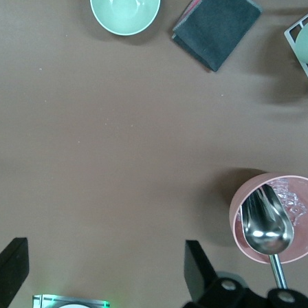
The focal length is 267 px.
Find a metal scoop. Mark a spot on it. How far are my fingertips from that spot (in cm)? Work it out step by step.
Where the fingertips would meet: pixel (108, 245), depth ≈ 16.4 cm
Metal scoop: pixel (267, 229), depth ≈ 54.2 cm
Ahead = object depth − fingertip depth = 54.2 − 16.4 = 37.8 cm
Right of the fingertips ≈ 30.0 cm
Down from the fingertips ≈ 10.7 cm
Straight-line distance = √(ahead² + right² + down²) = √(37.8² + 30.0² + 10.7²) = 49.4 cm
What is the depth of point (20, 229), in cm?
62.3
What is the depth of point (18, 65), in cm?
52.5
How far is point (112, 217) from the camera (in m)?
0.62
